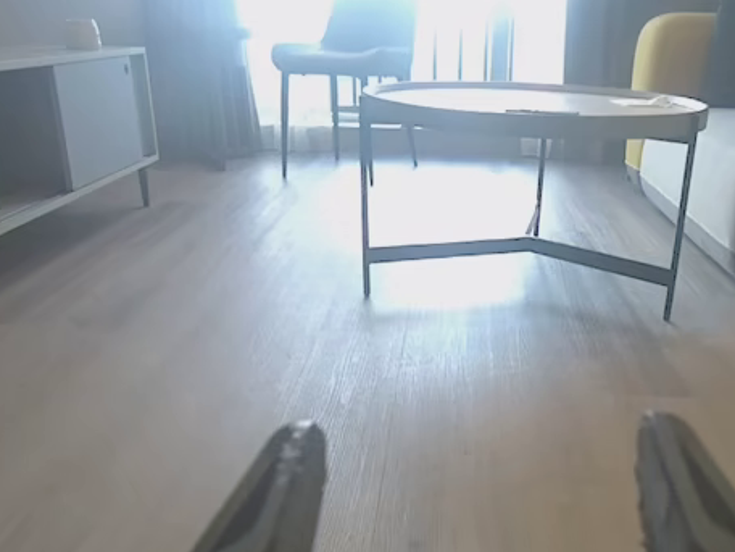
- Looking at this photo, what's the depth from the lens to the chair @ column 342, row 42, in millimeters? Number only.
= 3212
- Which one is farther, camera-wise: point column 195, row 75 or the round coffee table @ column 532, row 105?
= point column 195, row 75
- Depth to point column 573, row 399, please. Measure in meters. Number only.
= 1.312
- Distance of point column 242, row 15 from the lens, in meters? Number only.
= 3.528
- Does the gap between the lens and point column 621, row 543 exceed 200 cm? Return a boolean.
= False
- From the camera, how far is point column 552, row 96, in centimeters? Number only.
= 179.7
